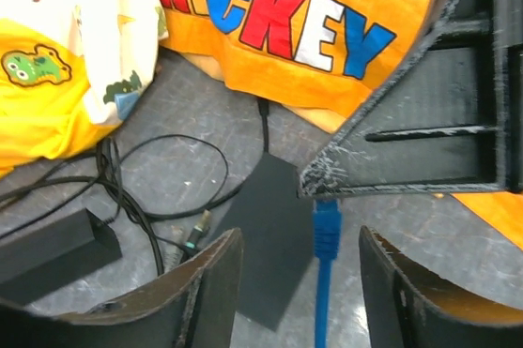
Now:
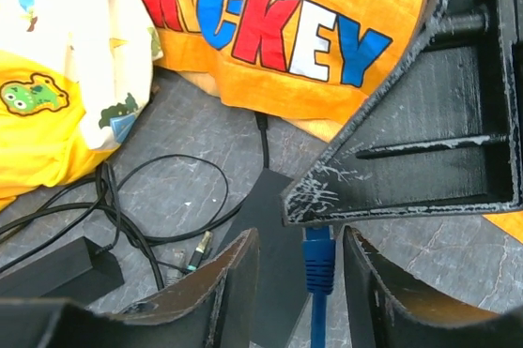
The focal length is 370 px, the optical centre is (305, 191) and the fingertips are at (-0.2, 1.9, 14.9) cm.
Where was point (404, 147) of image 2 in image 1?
[408, 133]
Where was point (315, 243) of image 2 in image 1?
[324, 214]
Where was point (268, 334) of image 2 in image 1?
[262, 310]
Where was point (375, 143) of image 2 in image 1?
[382, 128]
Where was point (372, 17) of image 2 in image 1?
[378, 12]
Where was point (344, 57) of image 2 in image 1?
[348, 49]
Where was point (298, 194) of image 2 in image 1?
[312, 170]
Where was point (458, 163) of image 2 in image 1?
[453, 149]
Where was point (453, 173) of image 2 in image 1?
[448, 157]
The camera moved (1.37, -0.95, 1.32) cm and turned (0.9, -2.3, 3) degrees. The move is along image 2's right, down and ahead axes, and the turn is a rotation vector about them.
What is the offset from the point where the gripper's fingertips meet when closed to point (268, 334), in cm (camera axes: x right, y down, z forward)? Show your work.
In image 1: (262, 310)
Lens distortion: small
Corrected for the turn = (262, 310) rotated by (-0.9, 2.3, -3) degrees = (283, 318)
Parallax in y = 318 − 334 = -16 px
Pixels from centre = 318 − 191 = 127 px
Depth = (focal length × move down − pixels from centre × move ahead) ÷ parallax = (370 × (-0.95) − 127 × 1.32) ÷ (-16) = (-351.5 − 167.64) ÷ (-16) = -519.14 ÷ (-16) = 32.4 cm
Right of the camera = (x − centre x) × depth ÷ focal length = (268 − 305) × 32.4 ÷ 370 = -3.2 cm
Down from the camera = (y − centre y) × depth ÷ focal length = (334 − 191) × 32.4 ÷ 370 = 12.5 cm
From the fingertips = (right, down, depth) − fingertips = (-3.2, 12.5, 32.4) − (-0.2, 1.9, 14.9) = (-3.0, 10.6, 17.5) cm
Between the fingers? no
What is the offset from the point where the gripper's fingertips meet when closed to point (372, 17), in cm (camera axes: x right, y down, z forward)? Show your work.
In image 1: (378, 12)
Lens distortion: small
Corrected for the turn = (378, 12) rotated by (-0.9, 2.3, -3) degrees = (384, 14)
Parallax in x = 384 − 372 = 12 px
Pixels from centre = 384 − 305 = 79 px
Depth = (focal length × move right − pixels from centre × move ahead) ÷ parallax = (370 × 1.37 − 79 × 1.32) ÷ 12 = (506.9 − 104.28) ÷ 12 = 402.62 ÷ 12 = 33.6 cm
Right of the camera ≈ 6.2 cm
Down from the camera ≈ -16.0 cm
From the fingertips = (right, down, depth) − fingertips = (6.2, -16.0, 33.6) − (-0.2, 1.9, 14.9) = (6.4, -17.9, 18.7) cm
Between the fingers? no
